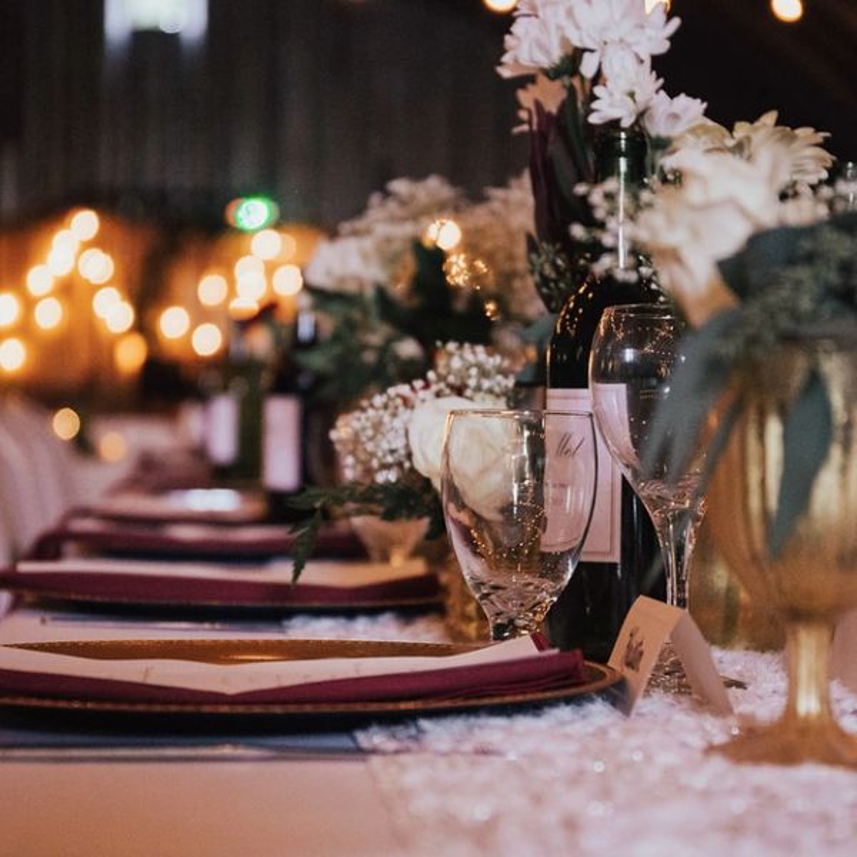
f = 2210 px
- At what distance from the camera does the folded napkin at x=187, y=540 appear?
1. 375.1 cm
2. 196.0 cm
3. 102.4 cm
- 2. 196.0 cm
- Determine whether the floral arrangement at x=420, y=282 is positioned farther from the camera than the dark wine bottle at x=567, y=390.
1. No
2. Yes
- 2. Yes
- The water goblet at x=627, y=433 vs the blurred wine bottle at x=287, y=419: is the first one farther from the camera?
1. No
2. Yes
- 1. No
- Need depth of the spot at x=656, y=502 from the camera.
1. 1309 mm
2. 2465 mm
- 1. 1309 mm
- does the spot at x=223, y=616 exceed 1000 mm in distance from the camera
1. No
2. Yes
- 2. Yes
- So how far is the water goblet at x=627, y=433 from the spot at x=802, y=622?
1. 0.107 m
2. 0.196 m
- 2. 0.196 m
